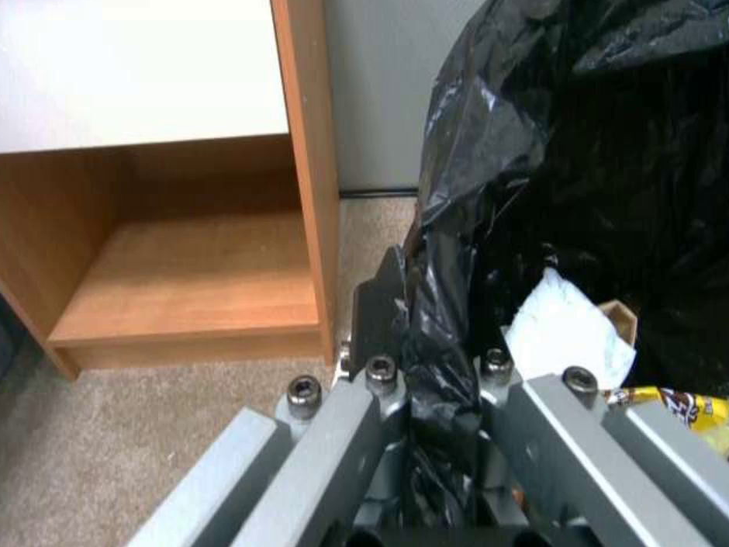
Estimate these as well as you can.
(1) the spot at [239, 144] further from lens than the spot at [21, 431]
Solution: yes
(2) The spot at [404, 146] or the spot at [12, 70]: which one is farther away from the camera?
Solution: spot at [404, 146]
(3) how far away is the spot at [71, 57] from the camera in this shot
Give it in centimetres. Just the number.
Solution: 31.4
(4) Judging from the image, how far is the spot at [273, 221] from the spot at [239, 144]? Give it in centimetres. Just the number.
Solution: 15.0
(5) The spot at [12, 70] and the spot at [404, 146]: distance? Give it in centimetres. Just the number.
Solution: 54.2
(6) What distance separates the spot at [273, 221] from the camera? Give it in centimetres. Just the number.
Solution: 62.3
